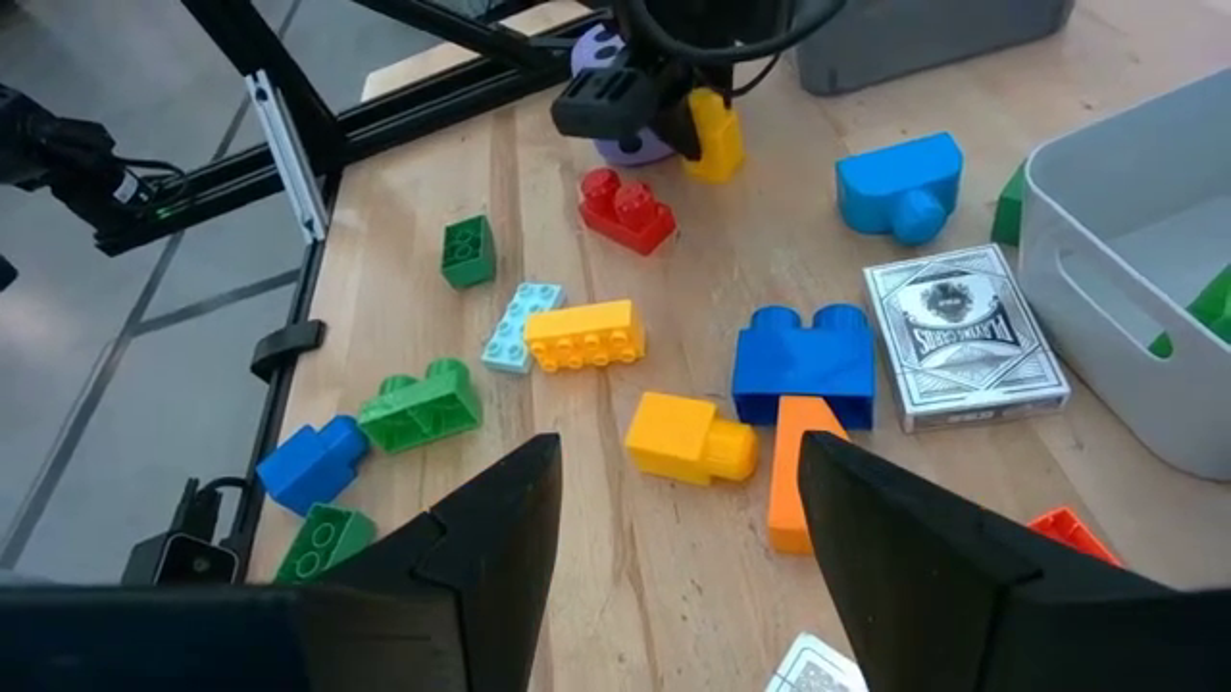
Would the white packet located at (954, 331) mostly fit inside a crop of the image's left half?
no
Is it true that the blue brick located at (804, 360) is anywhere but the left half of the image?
yes
